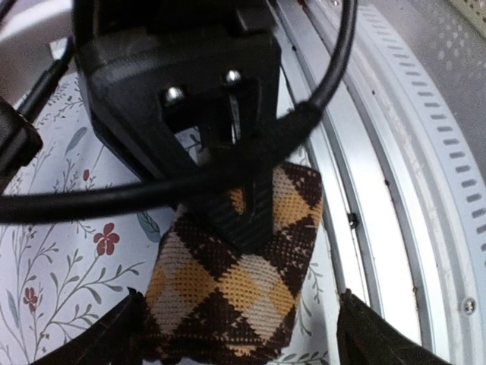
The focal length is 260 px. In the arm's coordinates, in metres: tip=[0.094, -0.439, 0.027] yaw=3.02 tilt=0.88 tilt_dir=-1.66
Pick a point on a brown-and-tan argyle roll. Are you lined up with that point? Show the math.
Brown-and-tan argyle roll: pixel (222, 304)
Going straight down, the gripper lands at: (241, 309)
Gap right in the image ≈ -0.004 m
Gap up in the image ≈ 0.003 m
Image right, in the arm's axes = (cos(yaw), sin(yaw)) = (cos(3.02), sin(3.02)) = (-0.993, 0.121)
Image up, in the arm's axes = (-sin(yaw), cos(yaw)) = (-0.121, -0.993)
Move = gap right × image right + gap up × image up = -0.004 × (-0.993, 0.121) + 0.003 × (-0.121, -0.993) = (0.004, -0.003) m
New position = tip + move = (0.094, -0.439) + (0.004, -0.003) = (0.098, -0.442) m
Distance to move = √(0.004² + (-0.003)²) = 0.005 m
Lined up (within 0.02 m)? 0.005 < 0.02, so yes
